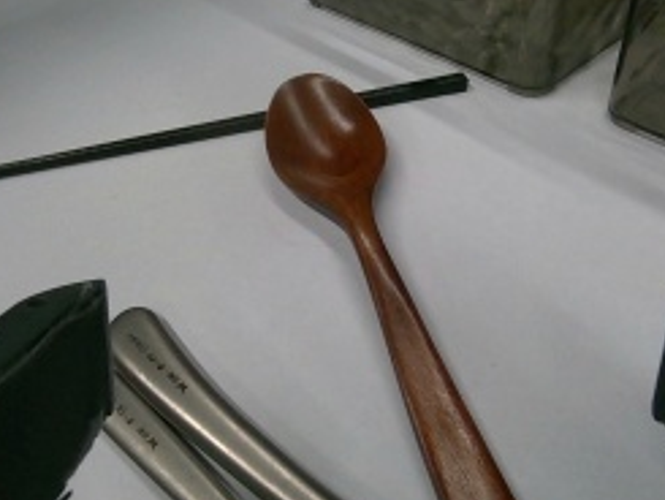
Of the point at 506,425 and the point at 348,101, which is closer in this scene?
the point at 506,425

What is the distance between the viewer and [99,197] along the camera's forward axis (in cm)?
22.7

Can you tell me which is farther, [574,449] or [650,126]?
[650,126]

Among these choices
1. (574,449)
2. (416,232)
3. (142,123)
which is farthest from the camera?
(142,123)

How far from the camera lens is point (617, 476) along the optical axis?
131 millimetres

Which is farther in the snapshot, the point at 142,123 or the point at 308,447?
the point at 142,123

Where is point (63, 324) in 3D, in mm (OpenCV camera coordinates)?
(-33, 9, 71)

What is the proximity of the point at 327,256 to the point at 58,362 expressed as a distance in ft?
0.41

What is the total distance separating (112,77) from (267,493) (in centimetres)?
22.9

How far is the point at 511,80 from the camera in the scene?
0.758ft

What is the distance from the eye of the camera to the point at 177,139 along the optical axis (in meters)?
0.24

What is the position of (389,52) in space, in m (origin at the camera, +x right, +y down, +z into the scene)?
(0.025, -0.088, 0.266)

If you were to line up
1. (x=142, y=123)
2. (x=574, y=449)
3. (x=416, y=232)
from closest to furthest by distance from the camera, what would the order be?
(x=574, y=449) < (x=416, y=232) < (x=142, y=123)

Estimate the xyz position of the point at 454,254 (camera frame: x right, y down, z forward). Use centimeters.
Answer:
(3.7, 0.1, 18.2)

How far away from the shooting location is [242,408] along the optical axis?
6.16 inches

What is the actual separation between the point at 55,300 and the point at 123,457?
0.09 metres

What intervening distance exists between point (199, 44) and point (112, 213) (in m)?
0.12

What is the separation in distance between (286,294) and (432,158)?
7.6 cm

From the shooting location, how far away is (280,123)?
0.688ft

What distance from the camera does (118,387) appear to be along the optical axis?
0.16 m

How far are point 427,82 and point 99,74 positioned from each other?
0.17 m

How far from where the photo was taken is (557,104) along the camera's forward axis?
224mm

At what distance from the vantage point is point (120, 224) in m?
0.21
